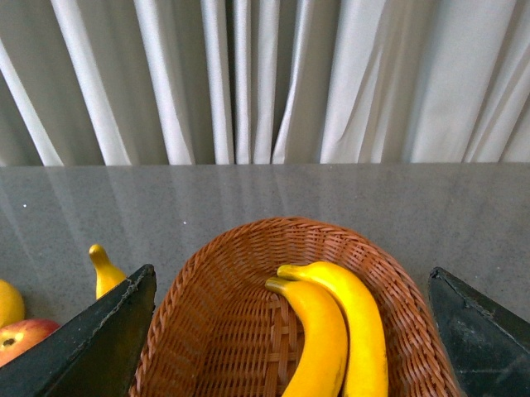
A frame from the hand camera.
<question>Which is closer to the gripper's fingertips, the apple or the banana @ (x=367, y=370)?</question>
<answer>the banana</answer>
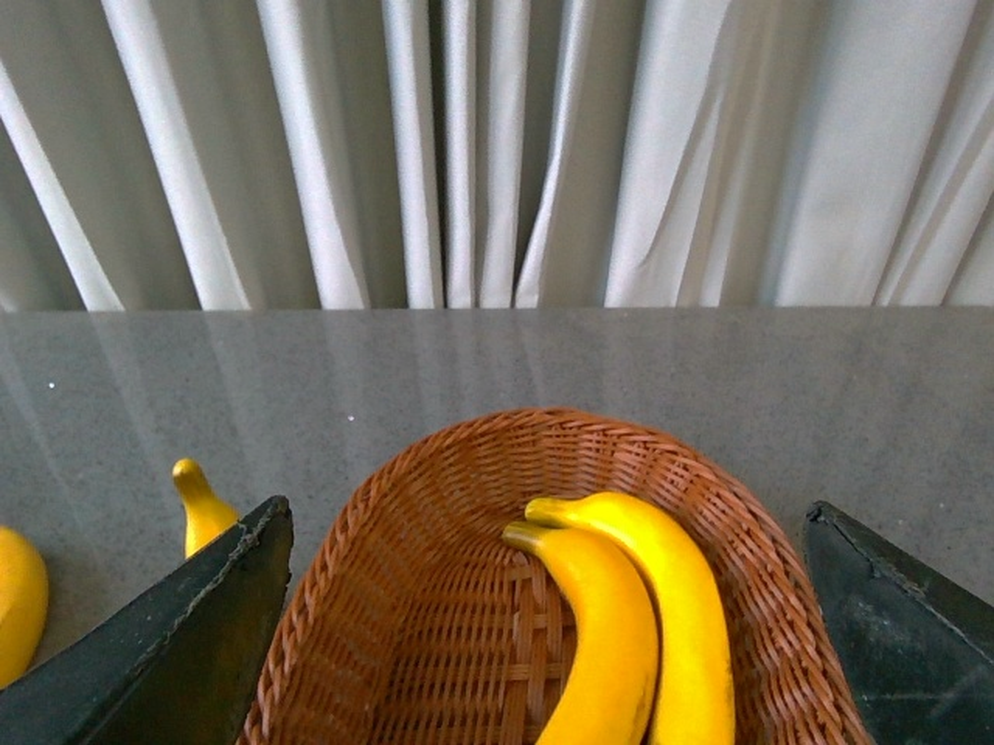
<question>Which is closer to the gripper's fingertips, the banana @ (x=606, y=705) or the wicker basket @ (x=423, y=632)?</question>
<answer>the banana</answer>
